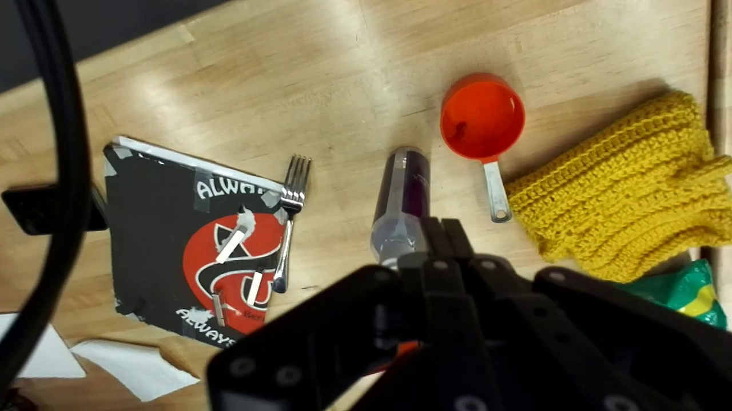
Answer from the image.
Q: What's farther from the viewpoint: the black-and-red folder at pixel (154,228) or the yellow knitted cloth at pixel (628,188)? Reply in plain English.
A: It's the black-and-red folder.
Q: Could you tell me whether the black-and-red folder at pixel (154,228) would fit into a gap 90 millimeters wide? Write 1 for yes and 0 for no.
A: 0
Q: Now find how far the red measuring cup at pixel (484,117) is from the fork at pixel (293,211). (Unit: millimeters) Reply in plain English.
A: Approximately 231 millimeters.
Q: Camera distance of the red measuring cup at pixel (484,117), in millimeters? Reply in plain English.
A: Roughly 403 millimeters.
